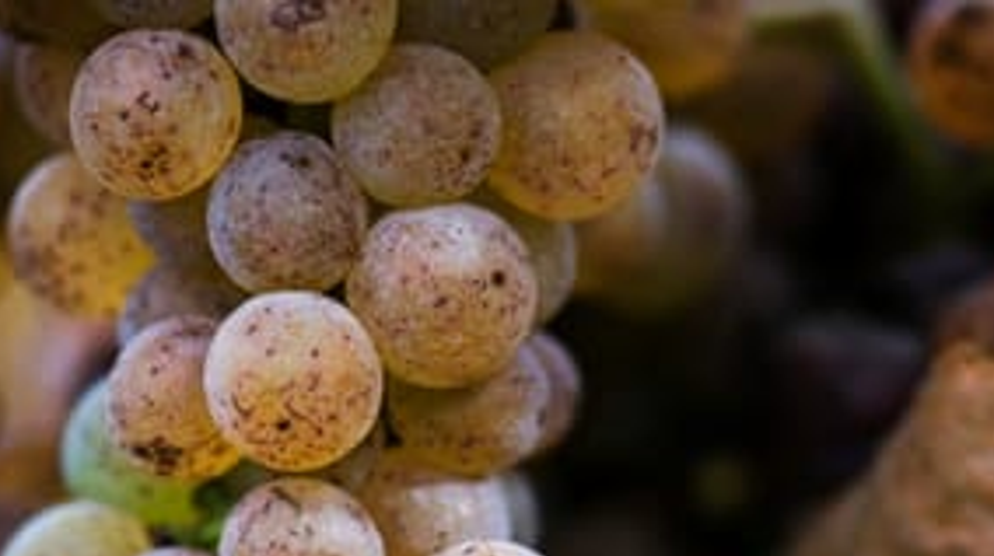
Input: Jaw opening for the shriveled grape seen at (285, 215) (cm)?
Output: 1.2 centimetres
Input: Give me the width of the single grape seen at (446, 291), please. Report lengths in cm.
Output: 1.4 centimetres
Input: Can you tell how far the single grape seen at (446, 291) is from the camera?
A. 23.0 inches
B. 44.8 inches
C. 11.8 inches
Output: C
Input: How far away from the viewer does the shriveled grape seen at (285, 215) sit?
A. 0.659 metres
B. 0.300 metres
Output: B
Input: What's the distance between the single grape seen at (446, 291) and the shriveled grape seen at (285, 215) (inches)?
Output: 0.5 inches
